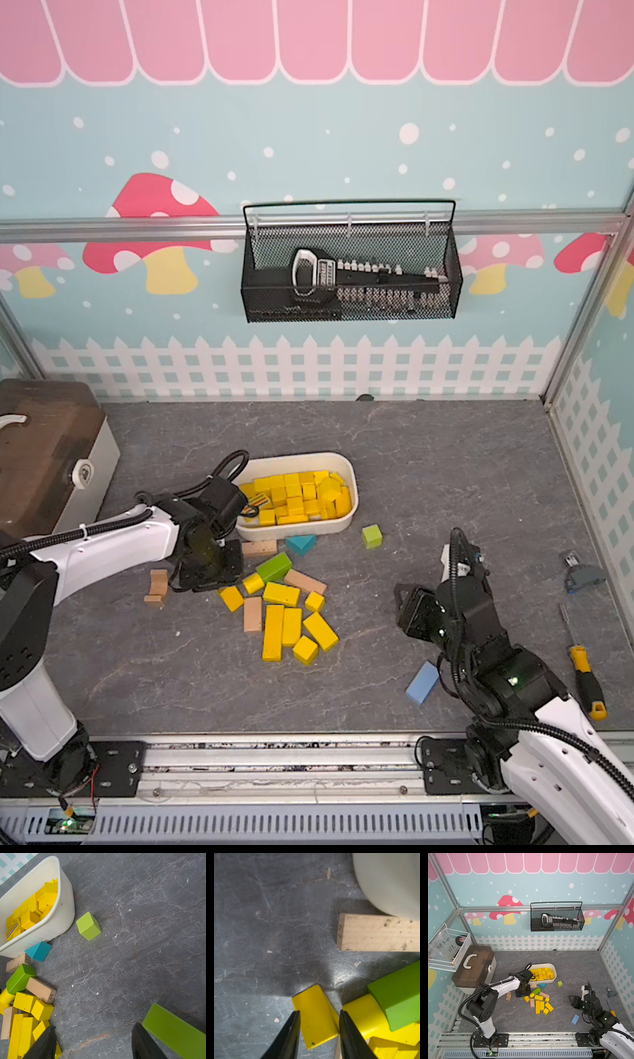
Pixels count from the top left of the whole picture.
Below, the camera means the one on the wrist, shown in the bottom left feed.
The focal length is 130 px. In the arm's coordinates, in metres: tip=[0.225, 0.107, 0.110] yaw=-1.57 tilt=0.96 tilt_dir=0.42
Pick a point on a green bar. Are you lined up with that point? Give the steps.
Green bar: at (179, 1040)
Going straight down, the gripper lands at: (131, 1027)
Offset right in the image ≈ 0.052 m
Offset up in the image ≈ -0.007 m
Image right, in the arm's axes = (cos(yaw), sin(yaw)) = (cos(-1.57), sin(-1.57)) = (0.001, -1.000)
Image up, in the arm's axes = (-sin(yaw), cos(yaw)) = (1.000, 0.001)
Move = offset right · image right + offset up · image up = 0.052 · (0.001, -1.000) + (-0.007) · (1.000, 0.001) = (-0.007, -0.052) m
New position = tip + move = (0.225, 0.107) + (-0.007, -0.052) = (0.218, 0.055) m
Distance to move = √((-0.007)² + (-0.052)²) = 0.052 m
Lined up (within 0.02 m)? 0.052 ≥ 0.02, so no
